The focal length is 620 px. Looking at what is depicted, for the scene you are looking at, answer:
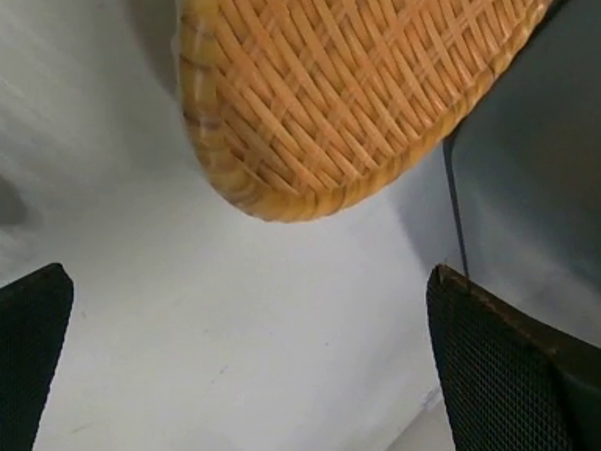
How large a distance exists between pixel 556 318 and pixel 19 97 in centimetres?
32.7

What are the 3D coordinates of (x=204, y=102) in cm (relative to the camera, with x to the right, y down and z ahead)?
(-2.0, -2.6, 12.7)

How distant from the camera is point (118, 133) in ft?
0.484

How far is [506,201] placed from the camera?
0.971ft

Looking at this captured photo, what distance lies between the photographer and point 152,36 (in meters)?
0.136

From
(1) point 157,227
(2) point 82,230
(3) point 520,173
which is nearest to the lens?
(2) point 82,230

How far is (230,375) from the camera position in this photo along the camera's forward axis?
0.305 meters

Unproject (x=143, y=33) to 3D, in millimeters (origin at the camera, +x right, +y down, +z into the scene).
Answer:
(-35, -43, 134)

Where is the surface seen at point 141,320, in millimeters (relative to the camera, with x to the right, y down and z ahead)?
(-55, 33, 211)

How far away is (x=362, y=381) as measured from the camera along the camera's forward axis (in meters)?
0.534

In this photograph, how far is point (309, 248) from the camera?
27.5 cm

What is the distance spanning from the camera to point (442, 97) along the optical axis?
0.223m

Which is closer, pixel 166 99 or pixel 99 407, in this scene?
pixel 166 99

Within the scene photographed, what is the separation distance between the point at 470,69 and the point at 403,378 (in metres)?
0.507

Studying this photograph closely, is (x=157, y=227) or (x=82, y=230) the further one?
(x=157, y=227)

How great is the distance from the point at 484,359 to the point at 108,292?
0.392ft

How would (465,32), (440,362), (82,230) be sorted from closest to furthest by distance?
(440,362), (82,230), (465,32)

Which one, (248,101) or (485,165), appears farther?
(485,165)

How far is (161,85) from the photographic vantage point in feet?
0.485

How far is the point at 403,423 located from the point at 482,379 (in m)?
0.870

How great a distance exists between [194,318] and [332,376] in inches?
9.33

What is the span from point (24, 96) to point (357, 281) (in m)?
0.255

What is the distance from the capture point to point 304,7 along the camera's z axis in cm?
14.7
